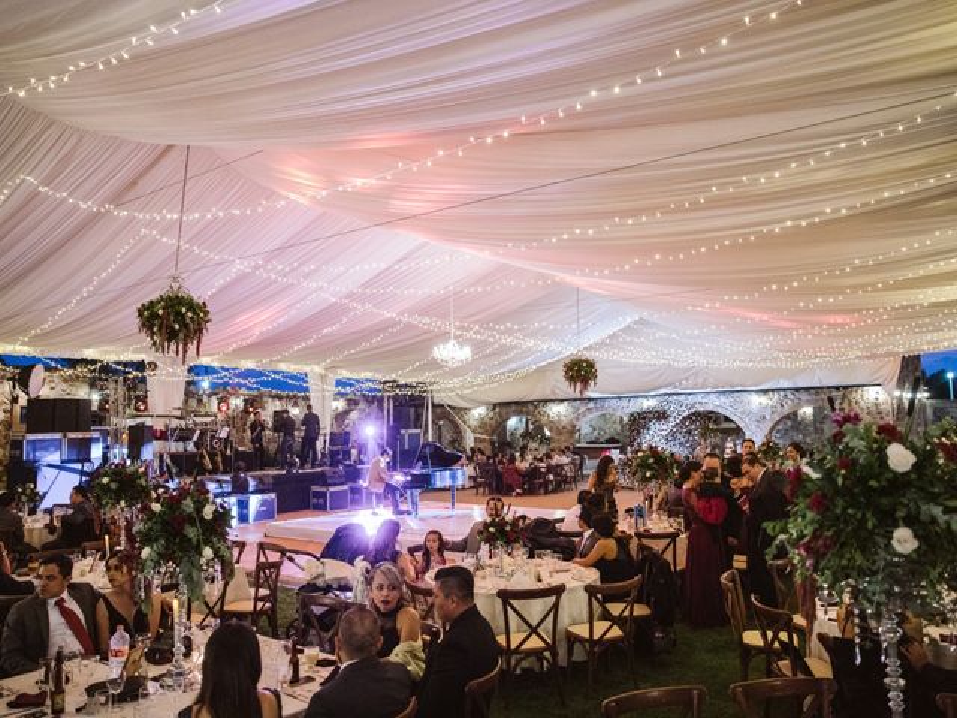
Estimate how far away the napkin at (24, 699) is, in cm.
299.0
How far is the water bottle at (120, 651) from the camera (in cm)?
325.6
